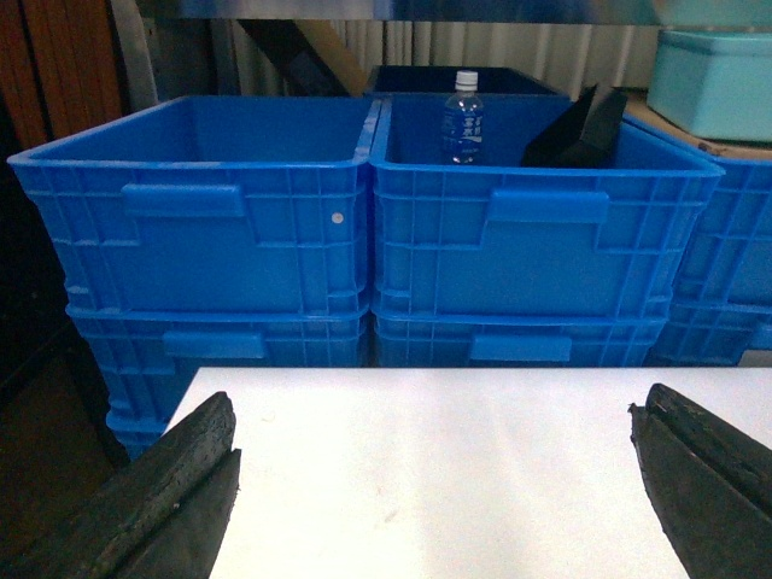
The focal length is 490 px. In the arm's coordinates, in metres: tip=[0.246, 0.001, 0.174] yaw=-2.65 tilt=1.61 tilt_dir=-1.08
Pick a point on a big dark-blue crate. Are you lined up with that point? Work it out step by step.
Big dark-blue crate: pixel (411, 340)
Going straight down, the gripper lands: below the image
Gap right in the image ≈ 0.009 m
Gap up in the image ≈ 0.355 m
Image right, in the arm's axes = (cos(yaw), sin(yaw)) = (cos(-2.65), sin(-2.65)) = (-0.882, -0.472)
Image up, in the arm's axes = (-sin(yaw), cos(yaw)) = (0.472, -0.882)
Move = gap right × image right + gap up × image up = 0.009 × (-0.882, -0.472) + 0.355 × (0.472, -0.882) = (0.160, -0.317) m
New position = tip + move = (0.246, 0.001) + (0.160, -0.317) = (0.406, -0.316) m
Distance to move = √(0.160² + (-0.317)²) = 0.355 m
Lined up (within 0.02 m)? 0.355 ≥ 0.02, so no
